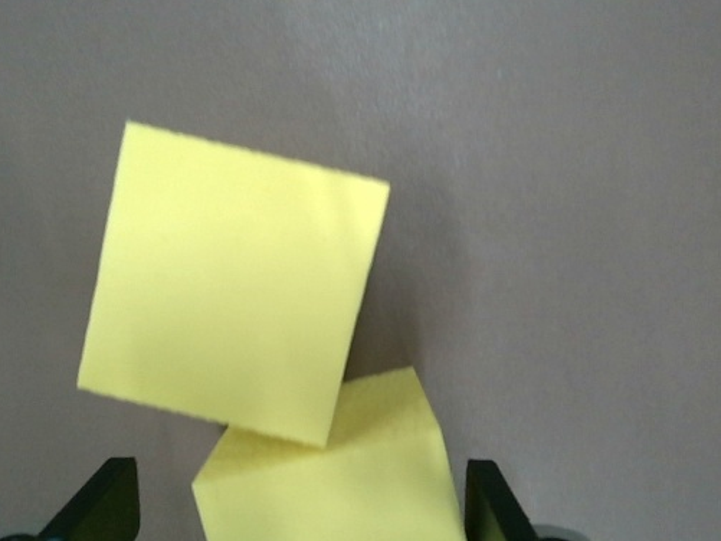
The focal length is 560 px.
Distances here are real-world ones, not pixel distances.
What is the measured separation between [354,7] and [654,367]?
0.507 feet

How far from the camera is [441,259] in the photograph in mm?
186

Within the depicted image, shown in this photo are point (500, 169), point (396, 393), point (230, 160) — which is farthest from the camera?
point (500, 169)

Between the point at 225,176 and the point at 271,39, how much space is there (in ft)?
0.255

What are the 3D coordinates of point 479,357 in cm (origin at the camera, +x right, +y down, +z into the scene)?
(4.0, 2.9, 18.9)

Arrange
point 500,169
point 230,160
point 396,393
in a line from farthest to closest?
point 500,169 > point 396,393 > point 230,160

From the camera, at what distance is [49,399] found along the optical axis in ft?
0.608

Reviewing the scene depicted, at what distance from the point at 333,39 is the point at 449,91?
0.133ft

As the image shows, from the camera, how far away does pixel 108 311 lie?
0.402 feet

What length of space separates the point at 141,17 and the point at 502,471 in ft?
0.631

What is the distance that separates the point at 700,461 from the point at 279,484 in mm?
152

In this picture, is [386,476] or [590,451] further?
[590,451]

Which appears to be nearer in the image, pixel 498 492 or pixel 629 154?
pixel 498 492

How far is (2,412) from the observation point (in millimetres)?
185

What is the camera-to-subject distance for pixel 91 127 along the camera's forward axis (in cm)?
17.9

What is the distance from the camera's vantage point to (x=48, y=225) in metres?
0.181

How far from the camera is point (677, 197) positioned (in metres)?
0.186

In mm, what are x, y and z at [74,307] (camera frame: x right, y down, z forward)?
(-97, 12, 183)

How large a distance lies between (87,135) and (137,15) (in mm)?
42

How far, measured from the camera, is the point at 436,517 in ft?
0.424

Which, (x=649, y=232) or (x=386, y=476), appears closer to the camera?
(x=386, y=476)

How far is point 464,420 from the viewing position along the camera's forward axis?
7.52 inches

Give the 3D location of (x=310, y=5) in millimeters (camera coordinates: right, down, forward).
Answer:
(-16, -84, 178)
